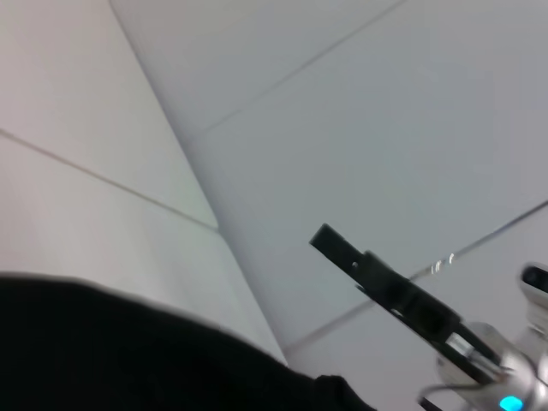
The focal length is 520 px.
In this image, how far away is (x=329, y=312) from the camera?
0.740m

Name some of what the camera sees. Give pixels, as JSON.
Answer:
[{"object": "black shirt", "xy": [129, 350]}]

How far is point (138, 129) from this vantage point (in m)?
0.704

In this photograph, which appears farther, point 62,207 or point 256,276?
point 256,276

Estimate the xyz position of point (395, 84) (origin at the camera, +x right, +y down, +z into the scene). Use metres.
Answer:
(0.185, -0.181, 0.765)

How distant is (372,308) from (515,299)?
18.0 cm

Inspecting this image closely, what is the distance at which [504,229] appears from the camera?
0.688 meters

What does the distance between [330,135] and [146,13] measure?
400mm

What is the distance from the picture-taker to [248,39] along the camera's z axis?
84.6cm

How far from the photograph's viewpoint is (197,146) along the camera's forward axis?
847 mm

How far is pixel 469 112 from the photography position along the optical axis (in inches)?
28.68

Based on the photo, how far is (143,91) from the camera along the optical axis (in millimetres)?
849

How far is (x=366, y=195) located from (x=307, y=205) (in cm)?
8.8

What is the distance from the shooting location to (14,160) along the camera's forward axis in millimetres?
385

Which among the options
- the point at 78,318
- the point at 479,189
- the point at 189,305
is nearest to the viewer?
the point at 78,318

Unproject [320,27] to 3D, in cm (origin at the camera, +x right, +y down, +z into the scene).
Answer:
(8.1, -27.9, 81.3)

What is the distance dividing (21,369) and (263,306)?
526 millimetres

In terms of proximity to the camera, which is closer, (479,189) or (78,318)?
(78,318)
